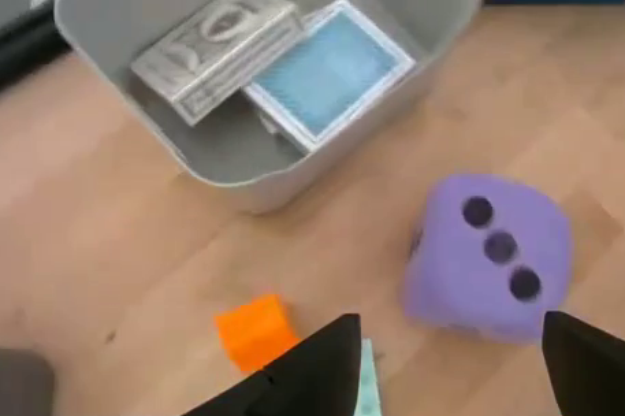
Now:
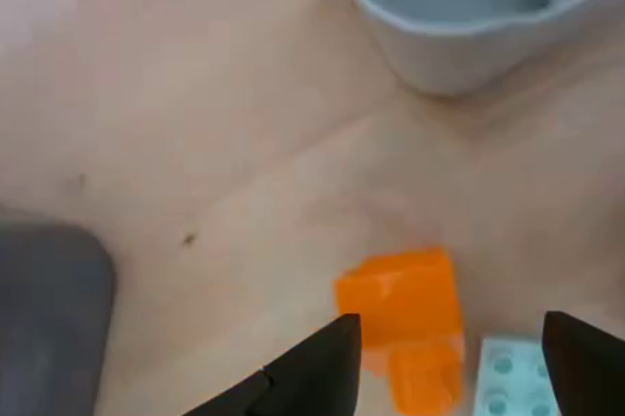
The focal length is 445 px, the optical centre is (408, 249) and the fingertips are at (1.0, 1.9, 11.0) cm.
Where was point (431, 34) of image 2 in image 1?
[232, 186]
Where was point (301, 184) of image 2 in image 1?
[185, 282]
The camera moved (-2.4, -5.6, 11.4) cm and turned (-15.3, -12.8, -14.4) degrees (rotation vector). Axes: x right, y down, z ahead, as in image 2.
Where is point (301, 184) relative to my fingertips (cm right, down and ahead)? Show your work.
Same point in image 1: (185, 282)
Lens distortion: small
Without the rotation = (185, 282) rotated by (15.3, 12.8, 14.4) degrees = (307, 123)
Parallax in y = 123 − 184 = -61 px
Pixels from centre = 123 − 249 = -126 px
Depth = (focal length × move down − pixels from centre × move ahead) ÷ parallax = (445 × (-5.6) − (-126) × 11.4) ÷ (-61) = (-2492 − (-1436.4)) ÷ (-61) = -1055.6 ÷ (-61) = 17.3 cm
Right of the camera = (x − centre x) × depth ÷ focal length = (301 − 408) × 17.3 ÷ 445 = -4.2 cm
Down from the camera = (y − centre y) × depth ÷ focal length = (184 − 249) × 17.3 ÷ 445 = -2.5 cm
Offset = (right, down, depth) − fingertips = (-4.2, -2.5, 17.3) − (1.0, 1.9, 11.0) = (-5.2, -4.4, 6.3) cm
Between the fingers? no
